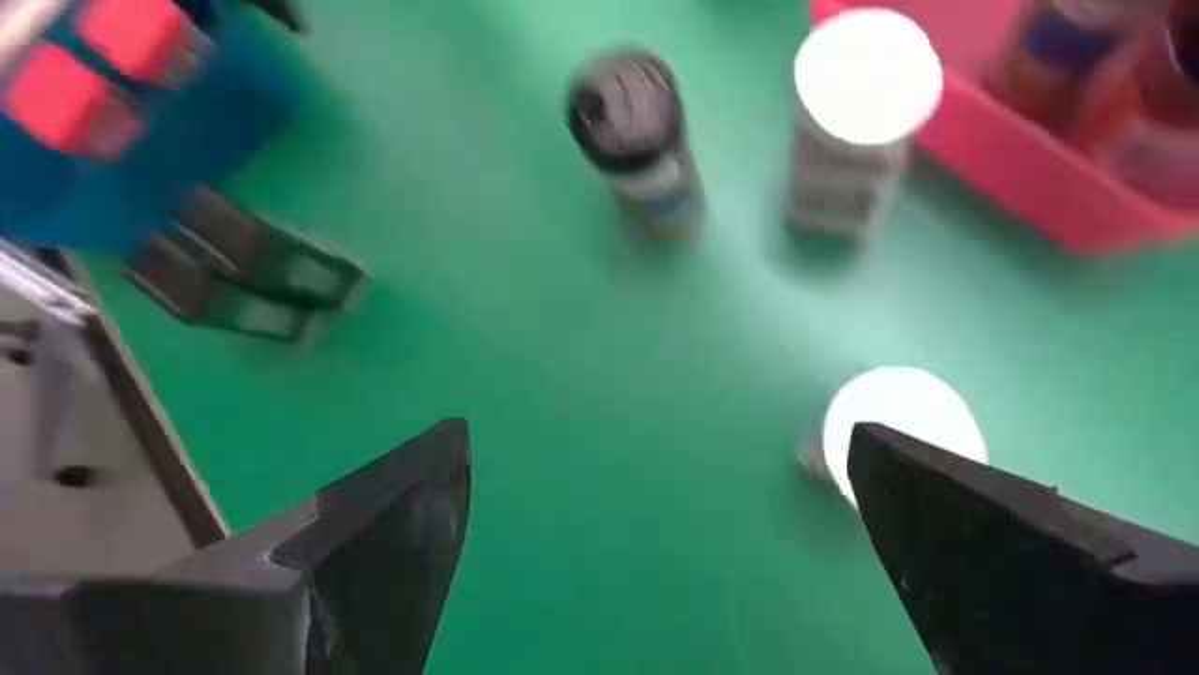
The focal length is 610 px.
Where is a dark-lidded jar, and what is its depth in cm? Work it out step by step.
Pixel: (626, 122)
Edges: (589, 157), (684, 136)
Size in the image = √((684 − 589)² + (157 − 136)²) = 97 px
True size ≈ 3.9 cm
Depth = focal length × true size ÷ size in the image = 610 × 3.9 ÷ 97 = 24.5 cm
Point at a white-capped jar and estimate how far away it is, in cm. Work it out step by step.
Pixel: (868, 64)
Edges: (797, 119), (922, 124)
Size in the image = √((922 − 797)² + (124 − 119)²) = 125 px
True size ≈ 4.1 cm
Depth = focal length × true size ÷ size in the image = 610 × 4.1 ÷ 125 = 20.0 cm
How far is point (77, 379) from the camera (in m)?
1.525
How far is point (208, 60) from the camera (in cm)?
34.2
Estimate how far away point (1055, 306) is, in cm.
27.7
